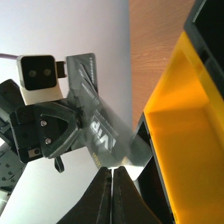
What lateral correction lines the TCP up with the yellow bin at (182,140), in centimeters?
8 cm to the right or so.
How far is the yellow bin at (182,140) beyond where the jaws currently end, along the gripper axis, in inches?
Looks like 4 in.
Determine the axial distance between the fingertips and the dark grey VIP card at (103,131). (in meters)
0.05 m in the pointing direction.
